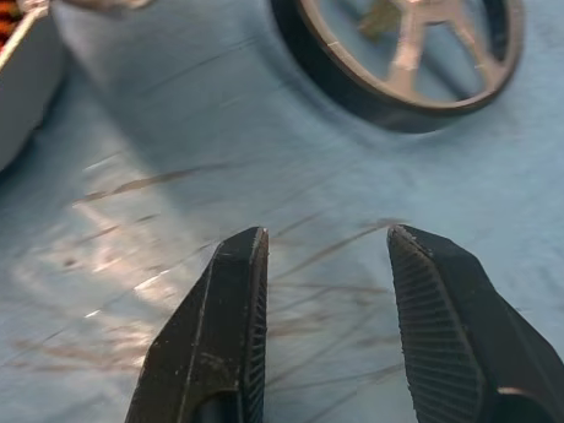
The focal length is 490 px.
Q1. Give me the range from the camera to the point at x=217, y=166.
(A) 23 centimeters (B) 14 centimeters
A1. B

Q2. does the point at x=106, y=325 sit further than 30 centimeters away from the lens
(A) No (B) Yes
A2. A

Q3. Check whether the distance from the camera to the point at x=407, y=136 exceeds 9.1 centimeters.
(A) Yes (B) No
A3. A

